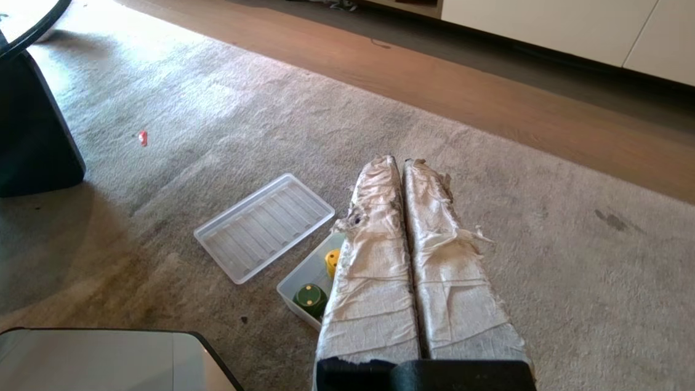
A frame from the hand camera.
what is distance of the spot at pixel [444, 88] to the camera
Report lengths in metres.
1.283 metres or so.
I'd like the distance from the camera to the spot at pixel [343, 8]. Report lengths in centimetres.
Around 168.4 centimetres.
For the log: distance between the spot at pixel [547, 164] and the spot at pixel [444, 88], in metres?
Roughly 0.425 metres in a straight line.
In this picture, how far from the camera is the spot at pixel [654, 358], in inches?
I'd estimate 27.5 inches.
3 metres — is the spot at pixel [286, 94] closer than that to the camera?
yes
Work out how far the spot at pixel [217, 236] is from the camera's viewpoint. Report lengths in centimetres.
About 89.5 centimetres from the camera.
